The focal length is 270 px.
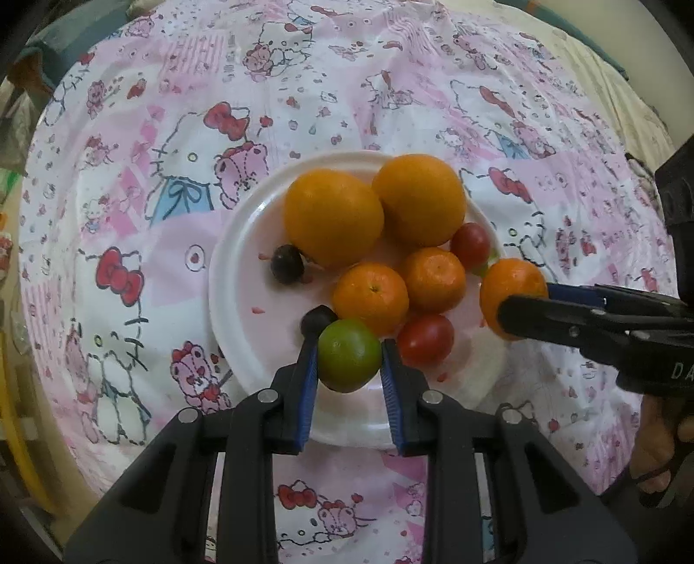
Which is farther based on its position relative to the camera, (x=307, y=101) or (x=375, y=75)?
(x=375, y=75)

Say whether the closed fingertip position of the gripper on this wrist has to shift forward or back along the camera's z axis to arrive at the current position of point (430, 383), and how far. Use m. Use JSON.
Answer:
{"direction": "forward", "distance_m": 0.022}

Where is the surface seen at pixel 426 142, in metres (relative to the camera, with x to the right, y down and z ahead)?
(0.071, -0.123, 0.213)

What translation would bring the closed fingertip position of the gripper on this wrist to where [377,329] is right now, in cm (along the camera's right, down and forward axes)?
(1.6, -0.7, 1.3)

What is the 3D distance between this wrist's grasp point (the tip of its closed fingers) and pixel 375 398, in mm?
43

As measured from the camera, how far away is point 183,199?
15.9cm

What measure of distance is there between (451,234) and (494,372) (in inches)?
3.60

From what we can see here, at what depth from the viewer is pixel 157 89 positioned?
18.5 centimetres

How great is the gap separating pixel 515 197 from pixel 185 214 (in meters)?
0.27

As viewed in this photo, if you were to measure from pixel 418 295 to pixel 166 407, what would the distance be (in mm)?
167

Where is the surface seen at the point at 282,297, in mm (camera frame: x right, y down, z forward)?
(-41, 12, 163)

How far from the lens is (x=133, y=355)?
118mm

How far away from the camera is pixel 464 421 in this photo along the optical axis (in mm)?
65

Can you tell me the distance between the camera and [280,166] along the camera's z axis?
18.4cm

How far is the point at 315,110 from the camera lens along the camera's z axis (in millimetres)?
197

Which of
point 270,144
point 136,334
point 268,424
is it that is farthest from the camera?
point 270,144

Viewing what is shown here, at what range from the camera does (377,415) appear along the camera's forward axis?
137 mm

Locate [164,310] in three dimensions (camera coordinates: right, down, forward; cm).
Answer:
(-11.1, 1.9, 13.3)

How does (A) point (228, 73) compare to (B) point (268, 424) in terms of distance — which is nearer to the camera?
(B) point (268, 424)

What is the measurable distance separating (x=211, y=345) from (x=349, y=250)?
97 mm

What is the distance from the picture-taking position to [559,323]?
0.08 metres

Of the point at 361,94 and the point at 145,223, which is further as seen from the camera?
the point at 361,94

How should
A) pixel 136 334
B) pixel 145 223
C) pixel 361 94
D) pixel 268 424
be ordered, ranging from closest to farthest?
pixel 268 424 → pixel 136 334 → pixel 145 223 → pixel 361 94

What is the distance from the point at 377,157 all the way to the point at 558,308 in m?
0.16

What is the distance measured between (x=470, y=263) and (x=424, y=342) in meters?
0.06

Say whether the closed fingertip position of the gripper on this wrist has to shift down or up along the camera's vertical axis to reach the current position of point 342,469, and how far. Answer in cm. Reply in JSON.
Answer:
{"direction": "down", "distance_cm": 8.1}

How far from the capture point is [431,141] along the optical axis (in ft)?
0.70
